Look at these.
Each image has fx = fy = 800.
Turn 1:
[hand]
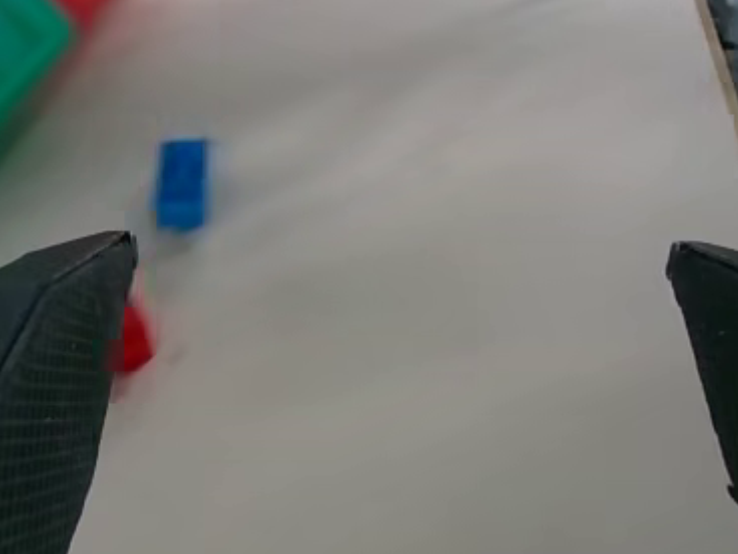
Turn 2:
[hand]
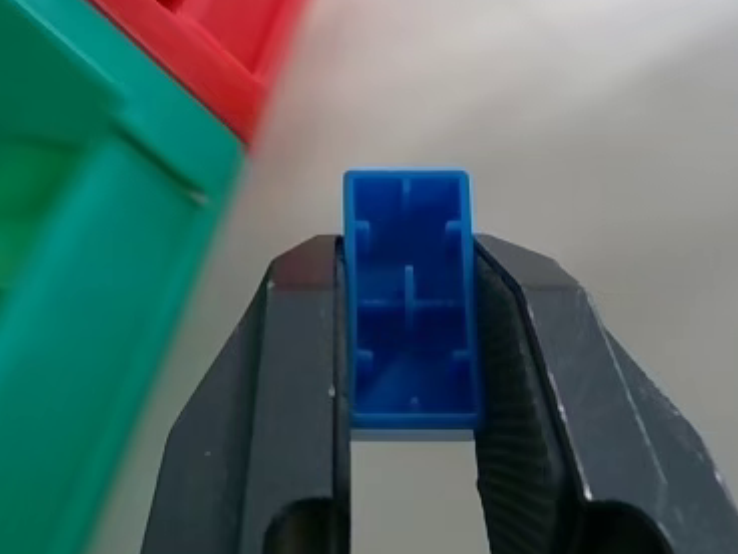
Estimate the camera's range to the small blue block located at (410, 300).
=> 90 mm.
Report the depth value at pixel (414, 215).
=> 94 mm.
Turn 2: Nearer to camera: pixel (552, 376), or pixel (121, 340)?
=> Pixel (552, 376).
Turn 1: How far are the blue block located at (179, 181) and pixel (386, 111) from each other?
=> 81 mm.
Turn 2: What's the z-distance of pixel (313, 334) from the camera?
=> 73 mm.
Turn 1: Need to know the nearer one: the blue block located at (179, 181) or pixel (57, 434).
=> Pixel (57, 434).
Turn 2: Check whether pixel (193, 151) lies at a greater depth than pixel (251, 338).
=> Yes.
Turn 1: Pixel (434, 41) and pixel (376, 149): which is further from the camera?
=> Pixel (434, 41).
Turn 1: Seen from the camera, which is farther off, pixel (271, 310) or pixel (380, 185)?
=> Pixel (380, 185).
